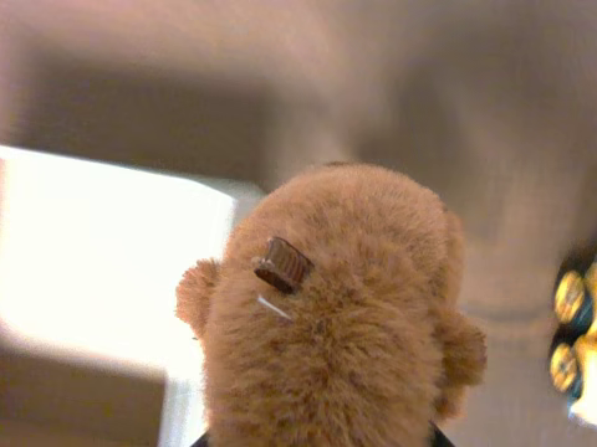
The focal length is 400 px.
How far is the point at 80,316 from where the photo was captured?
27.3cm

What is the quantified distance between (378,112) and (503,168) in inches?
3.33

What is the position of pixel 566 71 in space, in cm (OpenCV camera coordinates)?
(16.4, -9.3, 23.4)

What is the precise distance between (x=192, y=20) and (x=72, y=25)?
0.252ft

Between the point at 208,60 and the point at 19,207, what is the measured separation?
156 millimetres

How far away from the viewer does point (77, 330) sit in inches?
10.79

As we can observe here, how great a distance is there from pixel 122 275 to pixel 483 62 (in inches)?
10.41

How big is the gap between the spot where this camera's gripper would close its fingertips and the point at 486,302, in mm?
190

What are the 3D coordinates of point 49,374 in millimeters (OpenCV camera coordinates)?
(-165, 101, 278)

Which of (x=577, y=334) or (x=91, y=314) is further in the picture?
(x=91, y=314)

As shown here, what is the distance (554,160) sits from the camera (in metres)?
0.24

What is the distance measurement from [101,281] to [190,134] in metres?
0.11

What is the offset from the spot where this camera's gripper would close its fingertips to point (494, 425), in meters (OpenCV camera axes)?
(0.120, 0.096, 0.156)

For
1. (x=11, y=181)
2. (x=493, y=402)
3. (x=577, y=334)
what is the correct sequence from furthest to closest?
1. (x=11, y=181)
2. (x=493, y=402)
3. (x=577, y=334)

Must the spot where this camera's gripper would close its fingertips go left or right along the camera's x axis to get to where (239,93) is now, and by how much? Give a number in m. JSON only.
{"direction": "left", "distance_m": 0.043}

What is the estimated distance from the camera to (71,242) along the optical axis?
10.66 inches

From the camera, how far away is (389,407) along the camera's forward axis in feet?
0.21

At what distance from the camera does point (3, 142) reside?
0.27 metres

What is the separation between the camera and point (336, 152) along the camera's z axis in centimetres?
25.1

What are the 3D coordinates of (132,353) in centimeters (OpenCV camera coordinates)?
(-10.8, 8.5, 27.1)

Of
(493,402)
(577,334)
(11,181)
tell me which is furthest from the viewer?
(11,181)

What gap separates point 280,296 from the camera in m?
0.08

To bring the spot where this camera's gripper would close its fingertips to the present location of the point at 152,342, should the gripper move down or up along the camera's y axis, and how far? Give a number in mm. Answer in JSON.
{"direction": "down", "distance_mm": 43}

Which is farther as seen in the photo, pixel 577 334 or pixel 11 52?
pixel 11 52

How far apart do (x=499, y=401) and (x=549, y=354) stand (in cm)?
4.4

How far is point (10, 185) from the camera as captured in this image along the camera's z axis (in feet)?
0.89
